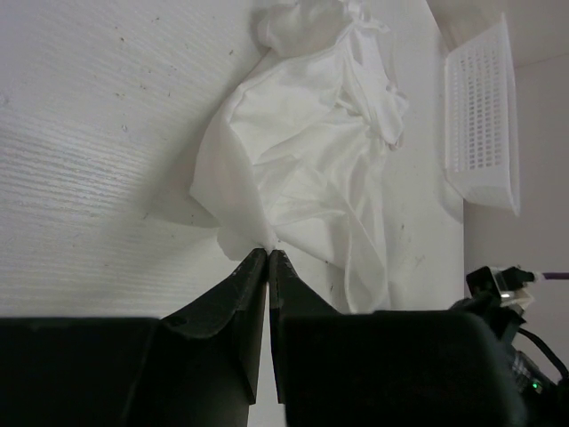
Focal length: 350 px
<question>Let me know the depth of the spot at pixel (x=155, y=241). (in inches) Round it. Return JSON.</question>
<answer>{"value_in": 7}</answer>
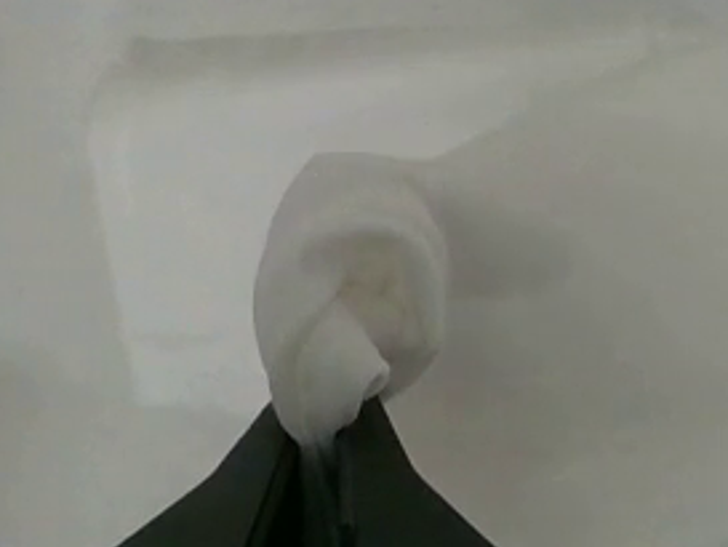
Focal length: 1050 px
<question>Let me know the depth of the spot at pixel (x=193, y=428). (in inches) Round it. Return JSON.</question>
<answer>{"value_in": 13}</answer>
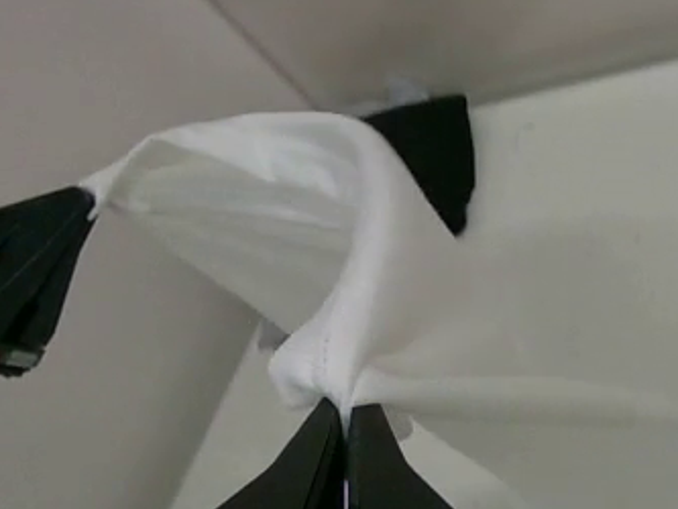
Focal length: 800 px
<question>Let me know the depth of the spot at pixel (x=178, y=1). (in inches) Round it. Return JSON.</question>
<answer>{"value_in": 39}</answer>
